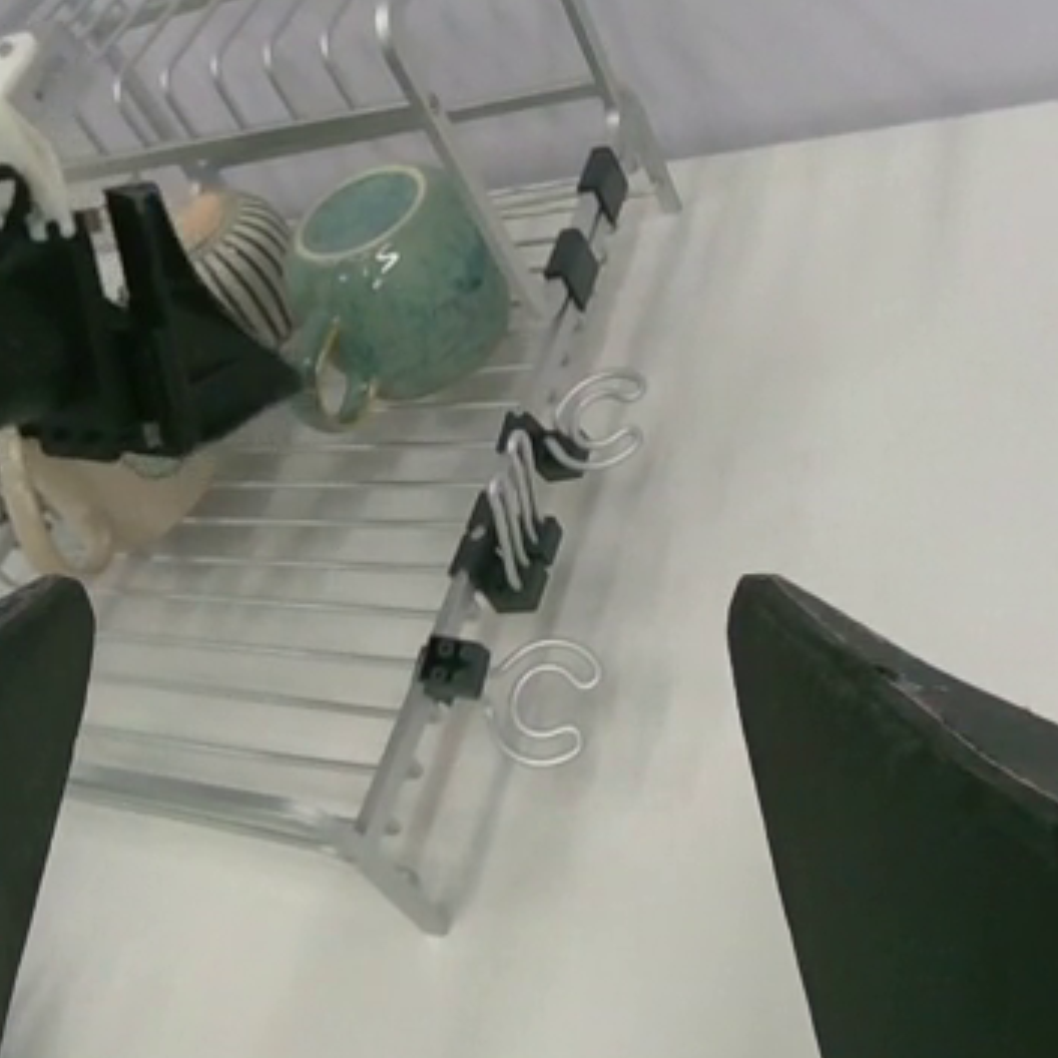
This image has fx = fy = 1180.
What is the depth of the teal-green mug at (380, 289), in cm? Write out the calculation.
Real size ≈ 11.0 cm
Endpoints: (341, 188), (421, 396)
Size in pixels = √((421 − 341)² + (396 − 188)²) = 223 px
Depth = focal length × real size ÷ size in pixels = 1180 × 11.0 ÷ 223 = 58.2 cm
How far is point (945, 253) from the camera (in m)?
0.562
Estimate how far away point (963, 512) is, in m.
0.468
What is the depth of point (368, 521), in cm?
61.4
